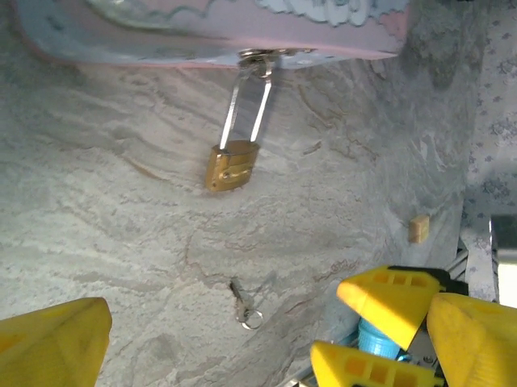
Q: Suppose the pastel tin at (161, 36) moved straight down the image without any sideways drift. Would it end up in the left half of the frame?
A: yes
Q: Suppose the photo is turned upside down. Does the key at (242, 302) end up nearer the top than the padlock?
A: yes
